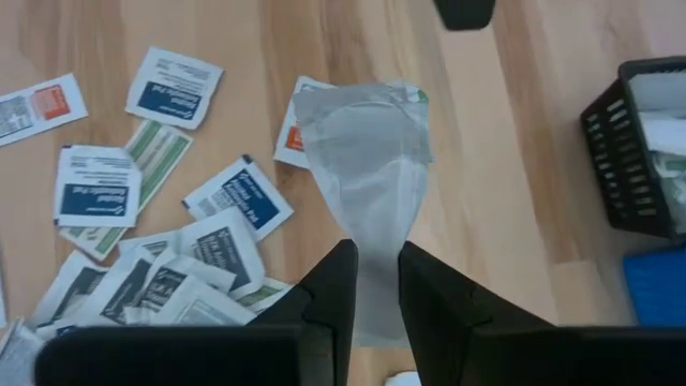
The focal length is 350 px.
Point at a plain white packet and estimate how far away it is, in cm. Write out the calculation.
Pixel: (362, 121)
Opposite edges: (358, 86), (391, 347)
Apparent size = √((391 - 358)² + (347 - 86)²) = 263 px
Physical size ≈ 8.1 cm
Depth = focal length · physical size / apparent size = 350 · 8.1 / 263 = 10.8 cm
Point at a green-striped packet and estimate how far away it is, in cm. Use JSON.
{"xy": [158, 145], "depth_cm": 22.1}
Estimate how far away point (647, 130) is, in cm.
21.8
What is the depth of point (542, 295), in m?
0.234
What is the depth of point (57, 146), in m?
0.214
